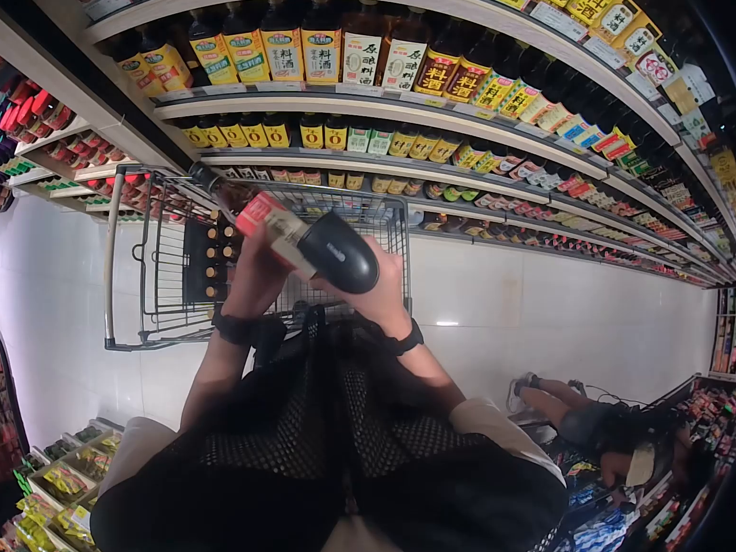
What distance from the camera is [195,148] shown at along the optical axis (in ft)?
2.389

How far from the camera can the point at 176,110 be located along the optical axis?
1.587 ft

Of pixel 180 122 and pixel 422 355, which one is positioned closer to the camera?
pixel 422 355

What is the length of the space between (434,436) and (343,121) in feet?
2.243

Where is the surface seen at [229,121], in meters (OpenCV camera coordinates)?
(-0.343, -0.398, 0.616)

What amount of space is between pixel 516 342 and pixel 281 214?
1.927 meters

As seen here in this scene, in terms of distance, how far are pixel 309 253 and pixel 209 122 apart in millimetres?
572

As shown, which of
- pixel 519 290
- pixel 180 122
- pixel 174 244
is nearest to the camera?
pixel 180 122

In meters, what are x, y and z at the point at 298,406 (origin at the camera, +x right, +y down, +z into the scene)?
(-0.070, 0.140, 0.284)

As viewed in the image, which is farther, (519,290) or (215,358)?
(519,290)

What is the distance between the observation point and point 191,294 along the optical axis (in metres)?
0.780

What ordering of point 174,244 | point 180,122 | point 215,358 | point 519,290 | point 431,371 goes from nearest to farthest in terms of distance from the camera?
point 215,358 < point 431,371 < point 180,122 < point 174,244 < point 519,290

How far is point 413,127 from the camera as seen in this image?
0.663 meters

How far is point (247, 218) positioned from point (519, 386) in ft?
6.210

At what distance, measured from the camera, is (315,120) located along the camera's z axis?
647 mm

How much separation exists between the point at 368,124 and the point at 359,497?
0.736 metres

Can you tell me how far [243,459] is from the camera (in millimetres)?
197

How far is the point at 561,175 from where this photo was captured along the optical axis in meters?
0.767

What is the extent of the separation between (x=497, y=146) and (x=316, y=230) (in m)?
0.633

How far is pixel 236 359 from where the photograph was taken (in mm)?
367

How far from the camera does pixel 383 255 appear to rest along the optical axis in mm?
368

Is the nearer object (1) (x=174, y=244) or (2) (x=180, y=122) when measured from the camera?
(2) (x=180, y=122)

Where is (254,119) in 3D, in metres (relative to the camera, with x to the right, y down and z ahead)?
(-0.274, -0.394, 0.621)
